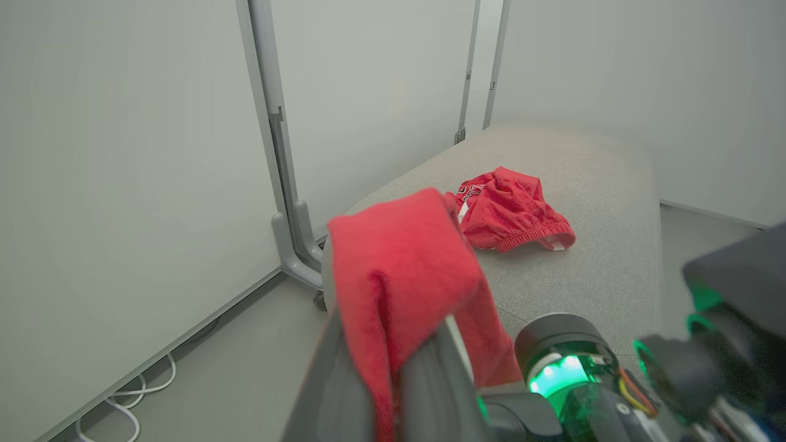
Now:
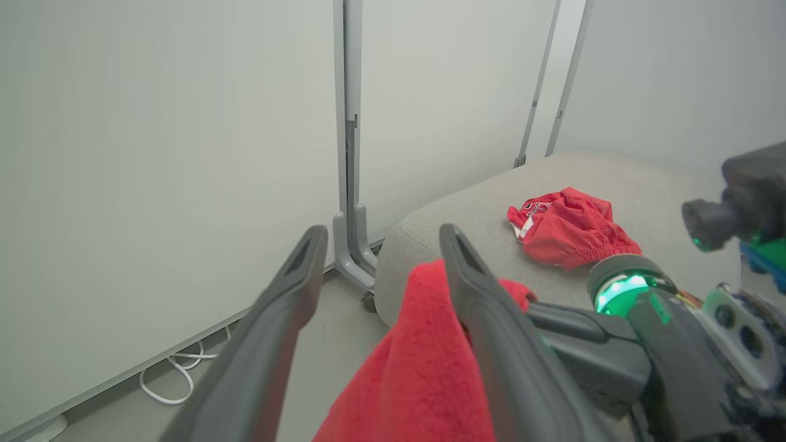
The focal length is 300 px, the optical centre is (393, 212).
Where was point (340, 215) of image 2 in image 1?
[279, 216]
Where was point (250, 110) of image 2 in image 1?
[148, 116]
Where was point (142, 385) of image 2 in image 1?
[80, 435]
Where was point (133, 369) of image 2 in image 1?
[65, 422]
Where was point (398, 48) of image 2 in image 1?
[317, 30]
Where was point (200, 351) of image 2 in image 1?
[142, 385]
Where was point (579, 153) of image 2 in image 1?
[513, 125]
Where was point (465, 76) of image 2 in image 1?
[395, 54]
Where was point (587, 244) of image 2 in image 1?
[518, 226]
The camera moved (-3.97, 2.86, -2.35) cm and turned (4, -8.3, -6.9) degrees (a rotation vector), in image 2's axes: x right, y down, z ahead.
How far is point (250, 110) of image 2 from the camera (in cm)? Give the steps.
Match in image 1: (148, 116)
Lens distortion: too large to triangulate
Depth by eye ~ 57.9 cm
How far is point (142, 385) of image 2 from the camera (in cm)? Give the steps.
Match in image 1: (80, 435)
Lens distortion: too large to triangulate
Depth by eye ~ 61.5 cm
